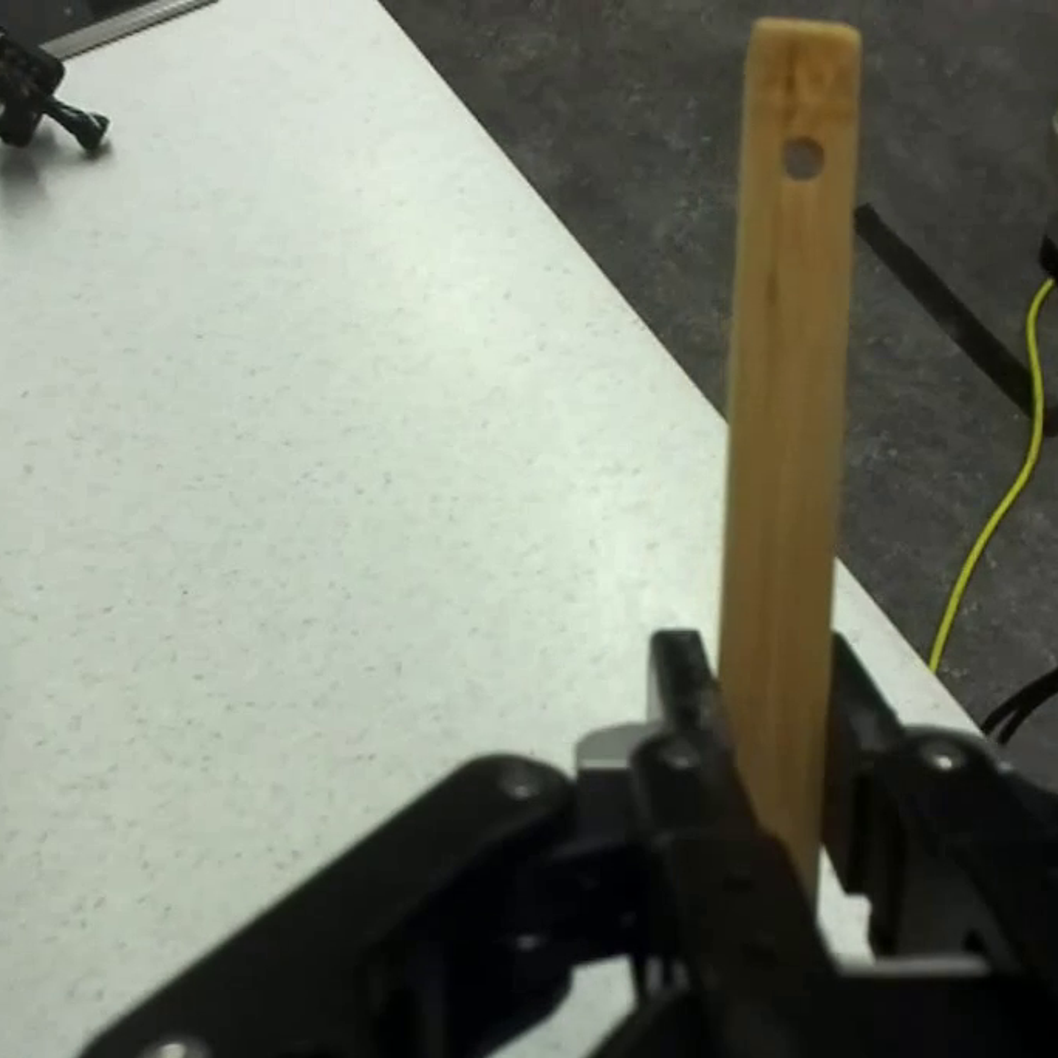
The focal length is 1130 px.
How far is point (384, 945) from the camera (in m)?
0.096
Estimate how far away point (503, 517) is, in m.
0.378
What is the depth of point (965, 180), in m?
1.729
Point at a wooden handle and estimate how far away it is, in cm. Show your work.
Location: (798, 113)
Edge pixels: (729, 456), (840, 461)
Apparent size = √((840 - 729)² + (461 - 456)²) = 111 px
True size ≈ 1.4 cm
Depth = focal length · true size / apparent size = 1130 · 1.4 / 111 = 14.3 cm
